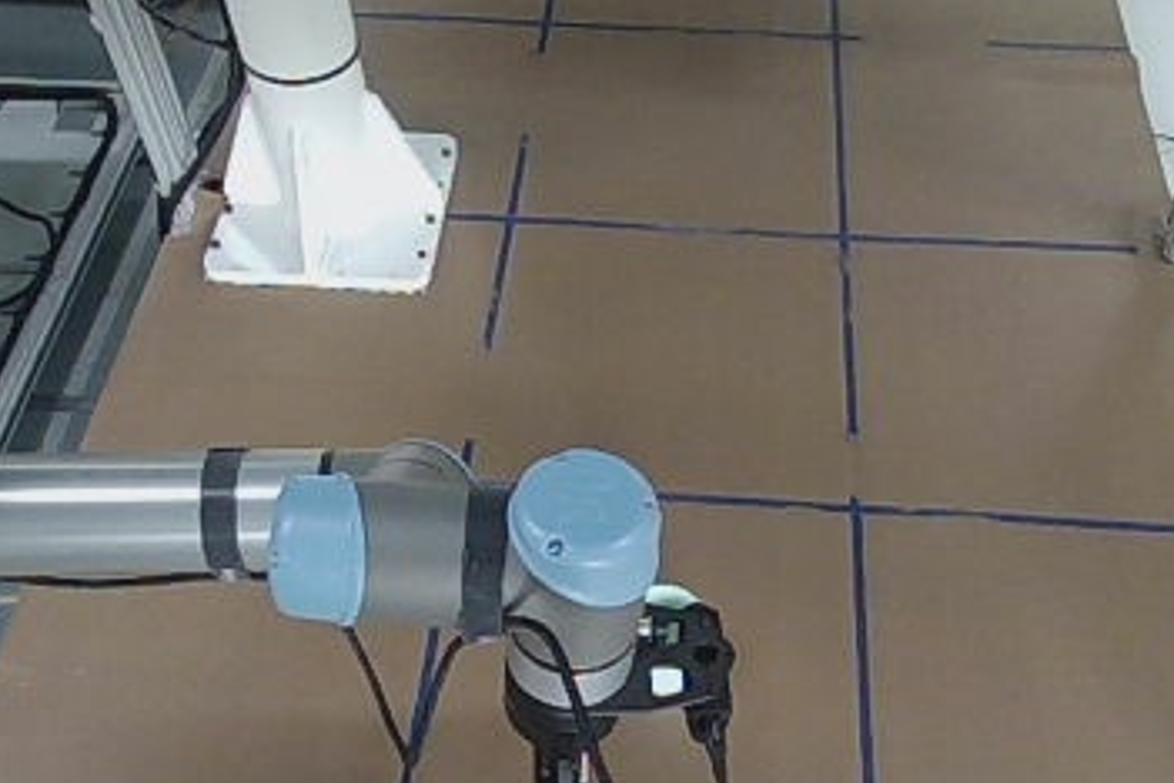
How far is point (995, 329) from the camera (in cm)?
138.6
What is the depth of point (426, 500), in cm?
62.1
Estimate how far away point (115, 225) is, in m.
2.644
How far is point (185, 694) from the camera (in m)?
1.122
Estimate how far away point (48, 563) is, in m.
0.729
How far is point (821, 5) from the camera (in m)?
1.744
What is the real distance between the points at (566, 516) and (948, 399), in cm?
82.5
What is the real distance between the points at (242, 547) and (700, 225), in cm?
89.5
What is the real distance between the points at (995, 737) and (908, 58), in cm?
101.0
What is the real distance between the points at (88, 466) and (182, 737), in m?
0.430
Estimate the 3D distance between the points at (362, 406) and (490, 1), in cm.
75.2
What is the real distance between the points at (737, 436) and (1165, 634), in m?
0.454
